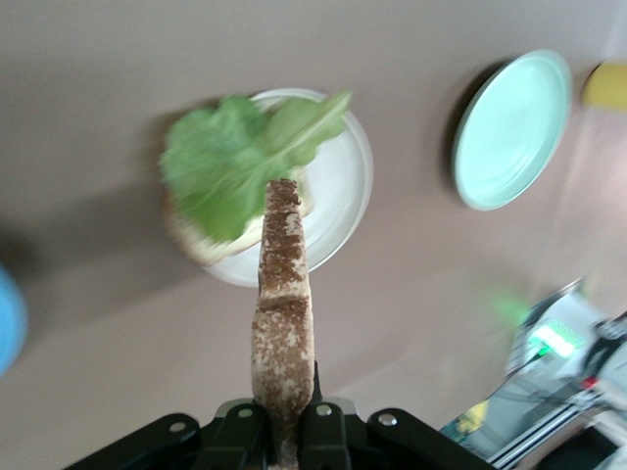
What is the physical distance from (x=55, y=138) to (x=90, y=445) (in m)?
0.34

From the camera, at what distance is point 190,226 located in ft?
1.05

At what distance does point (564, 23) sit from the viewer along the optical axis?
0.48 m

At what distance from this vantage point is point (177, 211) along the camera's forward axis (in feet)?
1.01

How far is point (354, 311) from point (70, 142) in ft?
1.27

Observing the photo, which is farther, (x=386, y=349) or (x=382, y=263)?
(x=386, y=349)

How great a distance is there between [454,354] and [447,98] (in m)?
0.51

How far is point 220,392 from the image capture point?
483 mm

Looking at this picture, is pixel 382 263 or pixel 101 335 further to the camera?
pixel 382 263

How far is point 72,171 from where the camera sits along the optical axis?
0.30 meters

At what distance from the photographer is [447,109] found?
45.0 cm

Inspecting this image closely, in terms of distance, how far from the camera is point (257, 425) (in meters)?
0.11

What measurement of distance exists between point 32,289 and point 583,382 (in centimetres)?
98.0

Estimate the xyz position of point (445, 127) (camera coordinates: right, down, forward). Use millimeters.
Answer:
(157, -136, 461)

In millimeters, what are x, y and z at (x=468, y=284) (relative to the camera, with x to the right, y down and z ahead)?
(261, 78, 650)

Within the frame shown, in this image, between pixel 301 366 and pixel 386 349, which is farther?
pixel 386 349

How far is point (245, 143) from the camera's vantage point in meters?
0.31

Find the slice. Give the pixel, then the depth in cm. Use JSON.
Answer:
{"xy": [281, 295], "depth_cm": 12.4}
